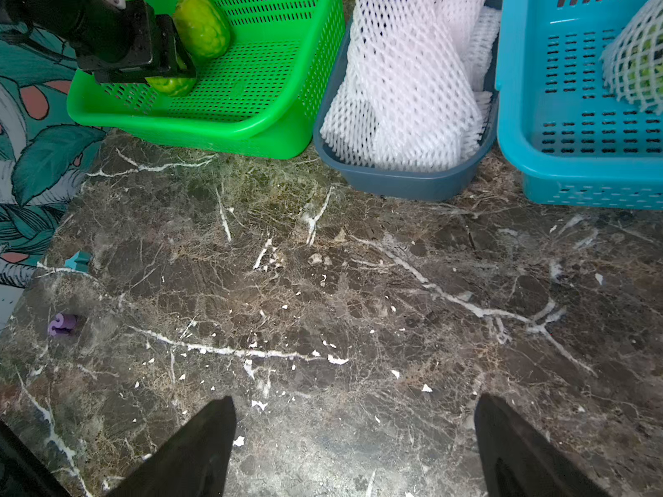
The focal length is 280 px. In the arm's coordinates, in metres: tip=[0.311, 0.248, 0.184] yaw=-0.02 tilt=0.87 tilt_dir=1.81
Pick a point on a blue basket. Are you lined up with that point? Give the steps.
Blue basket: pixel (645, 164)
Going straight down, the gripper lands at: (407, 388)
Gap right in the picture ≈ 0.142 m
Gap up in the picture ≈ 0.108 m
Picture right, in the arm's axes = (cos(yaw), sin(yaw)) = (cos(-0.02), sin(-0.02)) = (1.000, -0.020)
Picture up, in the arm's axes = (-sin(yaw), cos(yaw)) = (0.020, 1.000)
Move = gap right · picture right + gap up · picture up = 0.142 · (1.000, -0.020) + 0.108 · (0.020, 1.000) = (0.144, 0.105) m
Target = tip + move = (0.311, 0.248) + (0.144, 0.105) = (0.455, 0.353) m
Distance to move = √(0.144² + 0.105²) = 0.178 m
Lined up (within 0.02 m)? 0.178 ≥ 0.02, so no
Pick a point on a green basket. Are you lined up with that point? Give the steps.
Green basket: pixel (258, 81)
Going straight down, the gripper lands at: (407, 388)
Gap right in the picture ≈ -0.187 m
Gap up in the picture ≈ 0.379 m
Picture right, in the arm's axes = (cos(yaw), sin(yaw)) = (cos(-0.02), sin(-0.02)) = (1.000, -0.020)
Picture up, in the arm's axes = (-sin(yaw), cos(yaw)) = (0.020, 1.000)
Move = gap right · picture right + gap up · picture up = -0.187 · (1.000, -0.020) + 0.379 · (0.020, 1.000) = (-0.179, 0.383) m
Target = tip + move = (0.311, 0.248) + (-0.179, 0.383) = (0.132, 0.631) m
Distance to move = √((-0.179)² + 0.383²) = 0.423 m
Lined up (within 0.02 m)? 0.423 ≥ 0.02, so no
